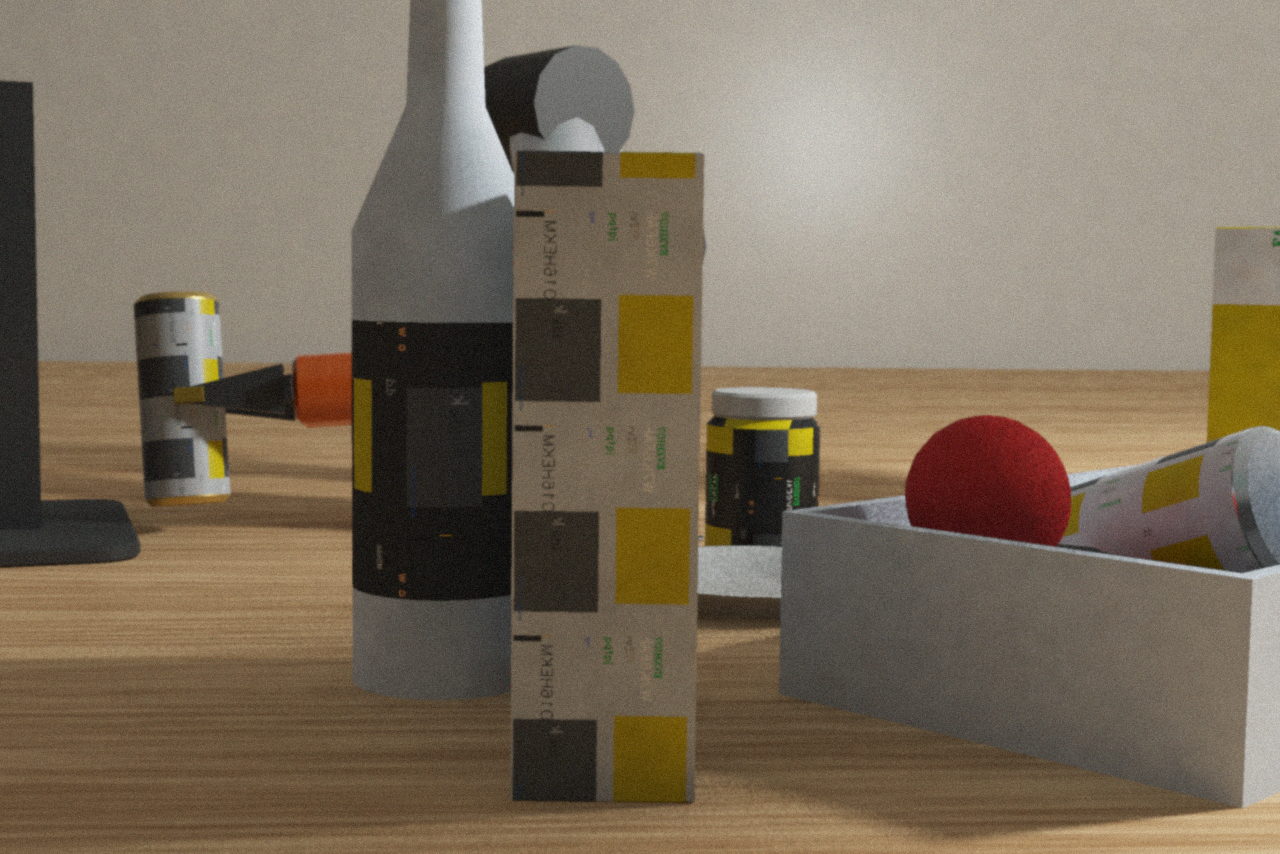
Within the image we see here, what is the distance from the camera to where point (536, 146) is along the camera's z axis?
1189 millimetres

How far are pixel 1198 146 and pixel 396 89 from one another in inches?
59.21

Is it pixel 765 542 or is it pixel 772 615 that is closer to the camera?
pixel 772 615

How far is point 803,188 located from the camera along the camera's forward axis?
3.17 m

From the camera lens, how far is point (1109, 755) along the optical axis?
0.59 metres

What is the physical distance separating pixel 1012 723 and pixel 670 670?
145mm

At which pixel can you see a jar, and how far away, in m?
(759, 463), 0.986 m

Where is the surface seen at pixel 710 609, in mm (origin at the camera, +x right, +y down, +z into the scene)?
(35, 92, 855)

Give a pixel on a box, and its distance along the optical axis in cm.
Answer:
[605,474], 53.9 cm

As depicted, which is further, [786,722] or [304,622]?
[304,622]

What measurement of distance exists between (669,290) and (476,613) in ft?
0.66

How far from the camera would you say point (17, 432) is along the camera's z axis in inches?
40.77

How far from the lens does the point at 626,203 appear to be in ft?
1.75

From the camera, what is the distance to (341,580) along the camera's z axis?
3.077ft

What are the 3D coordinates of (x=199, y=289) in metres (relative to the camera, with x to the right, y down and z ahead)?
(-0.802, -0.250, 3.105)

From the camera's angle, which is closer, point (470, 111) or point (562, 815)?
point (562, 815)

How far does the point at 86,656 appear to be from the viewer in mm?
747

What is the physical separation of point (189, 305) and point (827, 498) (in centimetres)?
50.6

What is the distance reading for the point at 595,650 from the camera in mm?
545
